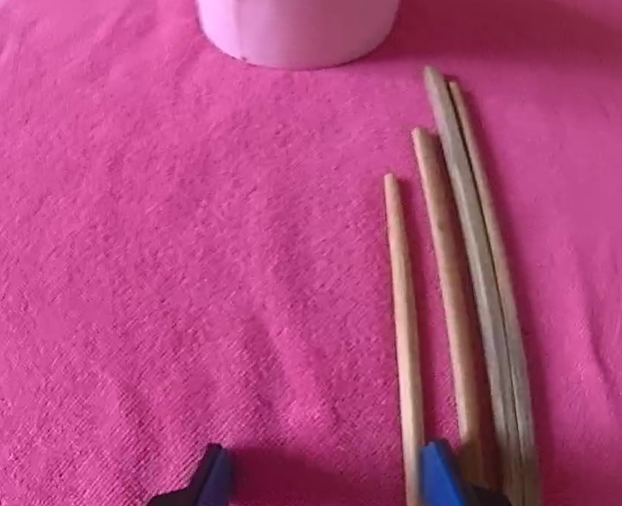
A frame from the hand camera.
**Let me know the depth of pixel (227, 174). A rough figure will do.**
It's 6 inches away.

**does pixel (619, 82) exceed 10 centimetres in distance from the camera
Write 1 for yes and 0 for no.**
1

